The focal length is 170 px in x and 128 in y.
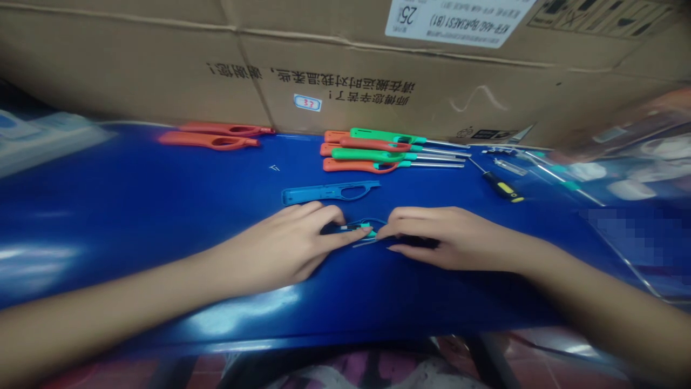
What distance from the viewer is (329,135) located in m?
0.331

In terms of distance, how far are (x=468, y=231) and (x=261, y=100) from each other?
375 millimetres

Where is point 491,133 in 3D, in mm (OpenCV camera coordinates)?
(297, -172, 368)

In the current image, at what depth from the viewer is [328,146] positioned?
31.0 cm

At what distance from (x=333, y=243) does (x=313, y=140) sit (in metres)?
0.264

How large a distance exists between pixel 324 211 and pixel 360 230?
59mm

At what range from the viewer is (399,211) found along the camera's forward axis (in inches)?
7.87

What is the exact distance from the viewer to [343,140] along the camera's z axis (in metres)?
0.289

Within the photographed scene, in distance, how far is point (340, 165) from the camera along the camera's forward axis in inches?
11.33

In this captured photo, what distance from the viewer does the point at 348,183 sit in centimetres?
27.7

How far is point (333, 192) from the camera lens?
0.265m

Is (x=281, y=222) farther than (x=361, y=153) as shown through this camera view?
No

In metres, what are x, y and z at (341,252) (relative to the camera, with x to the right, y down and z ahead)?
(-0.012, 0.090, 0.203)

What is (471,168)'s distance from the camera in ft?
1.121

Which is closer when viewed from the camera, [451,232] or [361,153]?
[451,232]

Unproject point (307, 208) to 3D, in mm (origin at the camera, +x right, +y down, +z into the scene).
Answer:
(-49, 20, 194)

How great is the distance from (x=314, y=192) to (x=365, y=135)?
0.173 m

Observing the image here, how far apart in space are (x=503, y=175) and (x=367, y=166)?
1.397ft

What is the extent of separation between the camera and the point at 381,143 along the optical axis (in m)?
0.304

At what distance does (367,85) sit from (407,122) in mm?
116
